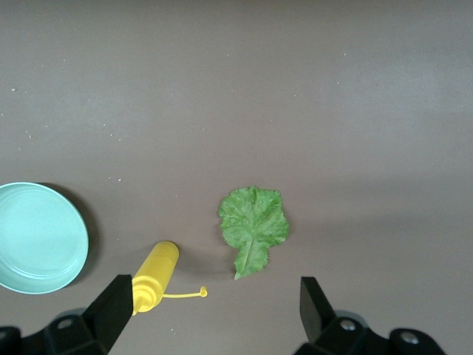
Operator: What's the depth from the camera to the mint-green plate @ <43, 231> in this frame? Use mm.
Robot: 498 millimeters.
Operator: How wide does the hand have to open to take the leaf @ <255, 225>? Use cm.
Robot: 11.2 centimeters.
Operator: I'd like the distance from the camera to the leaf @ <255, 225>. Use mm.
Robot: 496 millimeters.
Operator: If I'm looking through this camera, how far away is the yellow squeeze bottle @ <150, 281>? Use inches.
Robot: 14.8 inches.
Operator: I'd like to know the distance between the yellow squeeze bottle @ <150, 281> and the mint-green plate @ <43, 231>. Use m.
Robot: 0.262 meters.
